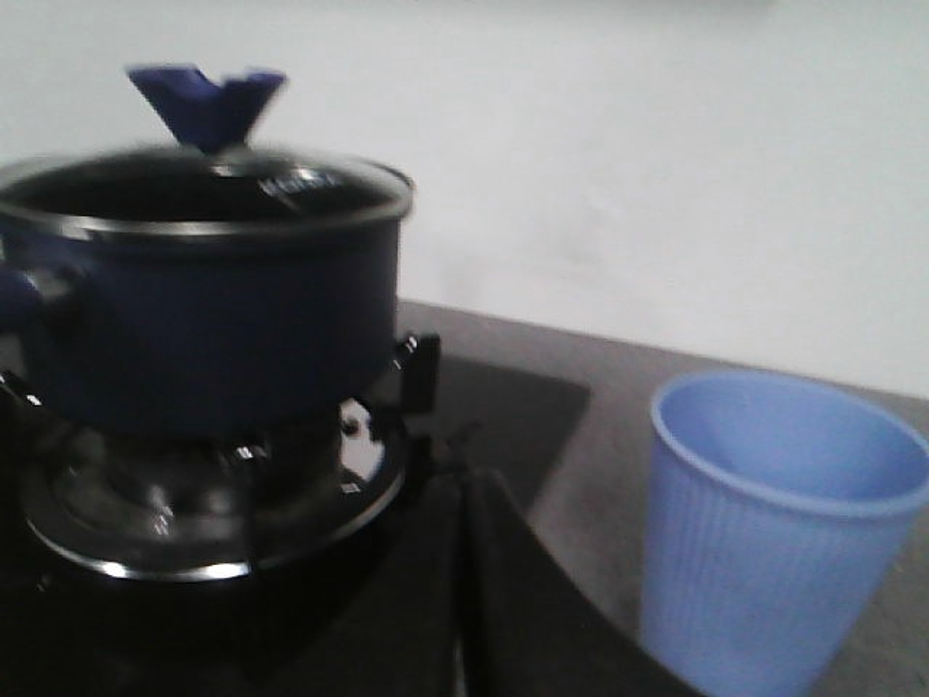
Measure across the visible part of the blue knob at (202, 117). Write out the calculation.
Real size: about 3.0 cm
Endpoints: (200, 149), (206, 77)
Size in pixels = sqrt((206 - 200)^2 + (149 - 77)^2) = 72 px
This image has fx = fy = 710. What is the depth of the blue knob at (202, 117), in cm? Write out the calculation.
Distance from the camera = focal length * real size / size in pixels = 710 * 3.0 / 72 = 29.6 cm
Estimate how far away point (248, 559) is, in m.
0.289
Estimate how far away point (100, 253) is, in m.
0.235
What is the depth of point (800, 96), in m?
0.442
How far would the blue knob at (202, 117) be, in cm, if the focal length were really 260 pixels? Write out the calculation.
Distance from the camera = focal length * real size / size in pixels = 260 * 3.0 / 72 = 10.8 cm
